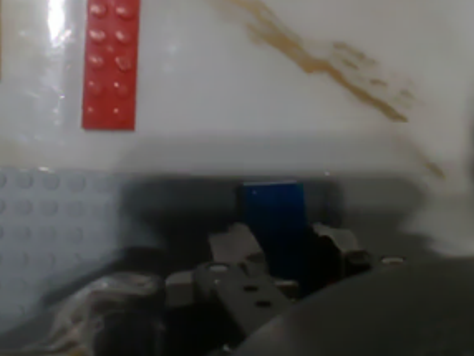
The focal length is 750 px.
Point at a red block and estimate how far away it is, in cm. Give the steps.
Position in the image: (113, 4)
Edges: (85, 49), (136, 52)
Size in pixels = √((136 − 85)² + (52 − 49)²) = 51 px
Physical size ≈ 1.6 cm
Depth = focal length × physical size / size in pixels = 750 × 1.6 / 51 = 23.5 cm
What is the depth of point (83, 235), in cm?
23.0
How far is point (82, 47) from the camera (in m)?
0.233
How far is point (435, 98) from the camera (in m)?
0.240
